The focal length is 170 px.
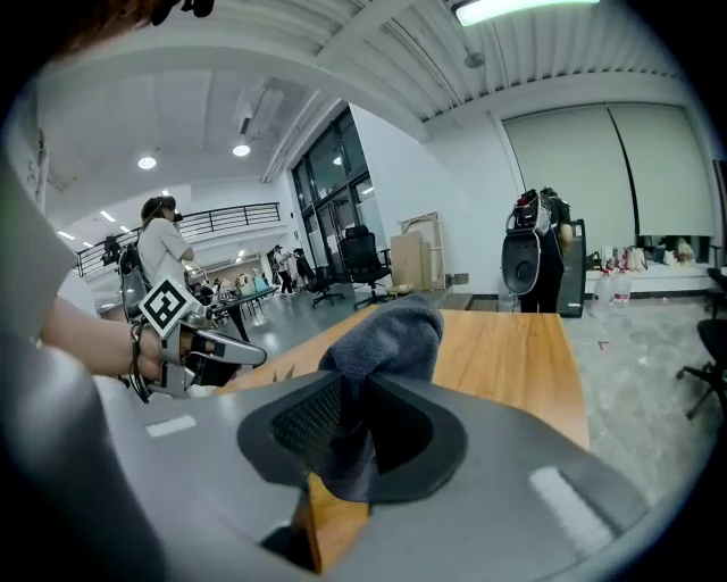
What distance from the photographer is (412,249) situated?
2942 millimetres

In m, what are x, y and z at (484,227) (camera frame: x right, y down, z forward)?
(1.874, -0.916, 2.208)

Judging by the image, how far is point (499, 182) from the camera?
1.852 metres

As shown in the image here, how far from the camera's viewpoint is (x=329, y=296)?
381.8cm

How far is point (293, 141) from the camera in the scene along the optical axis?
4724 millimetres

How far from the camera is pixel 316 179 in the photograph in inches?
209.77

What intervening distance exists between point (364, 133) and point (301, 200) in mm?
4009

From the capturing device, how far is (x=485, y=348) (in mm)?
463

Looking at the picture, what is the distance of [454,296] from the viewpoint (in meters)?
2.510

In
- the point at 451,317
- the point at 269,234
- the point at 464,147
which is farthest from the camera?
the point at 269,234

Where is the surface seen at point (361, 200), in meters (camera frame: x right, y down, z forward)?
(0.015, -2.357, 4.333)

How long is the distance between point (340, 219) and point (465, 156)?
381.7 centimetres

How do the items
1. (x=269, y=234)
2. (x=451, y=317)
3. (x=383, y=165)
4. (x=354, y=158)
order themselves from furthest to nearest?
1. (x=269, y=234)
2. (x=354, y=158)
3. (x=383, y=165)
4. (x=451, y=317)

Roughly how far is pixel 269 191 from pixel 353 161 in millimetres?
4812

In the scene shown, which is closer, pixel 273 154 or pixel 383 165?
pixel 383 165

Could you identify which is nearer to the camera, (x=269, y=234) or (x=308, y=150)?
(x=308, y=150)

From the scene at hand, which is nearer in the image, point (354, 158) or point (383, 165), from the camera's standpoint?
point (383, 165)

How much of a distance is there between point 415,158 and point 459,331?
3221mm

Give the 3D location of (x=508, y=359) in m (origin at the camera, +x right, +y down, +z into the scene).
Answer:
(0.420, 0.205, 0.381)

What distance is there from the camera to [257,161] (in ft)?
17.913

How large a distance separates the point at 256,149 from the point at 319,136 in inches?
100.47

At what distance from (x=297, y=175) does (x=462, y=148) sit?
6.258 metres

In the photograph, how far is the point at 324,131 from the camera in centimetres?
434.8
